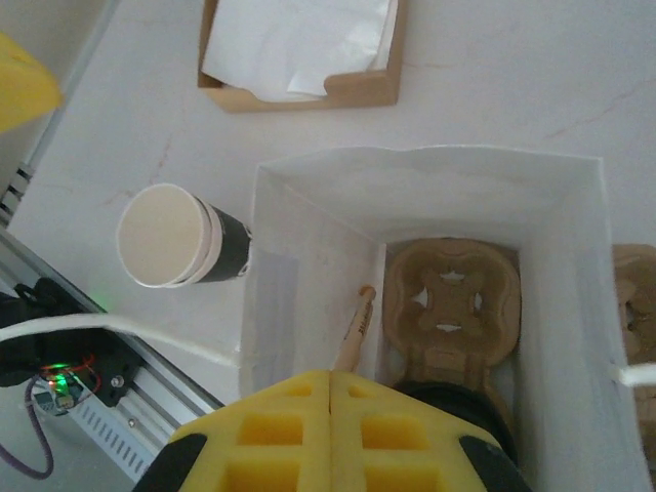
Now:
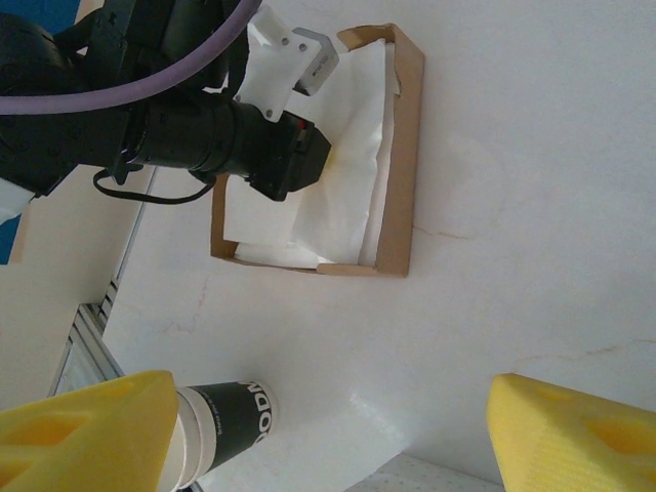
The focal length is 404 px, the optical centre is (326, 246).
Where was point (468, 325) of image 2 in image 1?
[452, 133]
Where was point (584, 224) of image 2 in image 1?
[540, 47]
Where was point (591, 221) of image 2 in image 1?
[545, 44]
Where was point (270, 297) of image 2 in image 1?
[251, 143]
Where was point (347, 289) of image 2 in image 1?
[338, 122]
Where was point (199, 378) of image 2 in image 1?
hidden
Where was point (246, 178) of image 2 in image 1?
out of view
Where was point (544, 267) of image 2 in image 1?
[512, 80]
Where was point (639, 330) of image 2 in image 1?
[579, 115]
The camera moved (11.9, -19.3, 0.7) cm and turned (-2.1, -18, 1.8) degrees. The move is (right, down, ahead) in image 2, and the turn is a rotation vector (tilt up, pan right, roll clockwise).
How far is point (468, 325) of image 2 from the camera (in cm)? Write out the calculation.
Same point in image 1: (452, 133)
Lens distortion: small
With the camera's turn undone = (452, 133) rotated by (2.1, 18, -1.8) degrees = (610, 89)
Parallax in y = 89 - 325 = -236 px
Pixels from centre = 89 - 246 = -157 px
Depth = (focal length * move down - pixels from centre * move ahead) / parallax = (404 * (-19.3) - (-157) * 0.7) / (-236) = (-7797.2 - (-109.9)) / (-236) = -7687.3 / (-236) = 32.6 cm
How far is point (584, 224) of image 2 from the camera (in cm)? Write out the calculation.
Same point in image 1: (540, 47)
Lens distortion: small
With the camera's turn undone = (540, 47) rotated by (2.1, 18, -1.8) degrees = (742, -40)
Parallax in y = -40 - 224 = -264 px
Pixels from centre = -40 - 246 = -286 px
Depth = (focal length * move down - pixels from centre * move ahead) / parallax = (404 * (-19.3) - (-286) * 0.7) / (-264) = (-7797.2 - (-200.2)) / (-264) = -7597 / (-264) = 28.8 cm
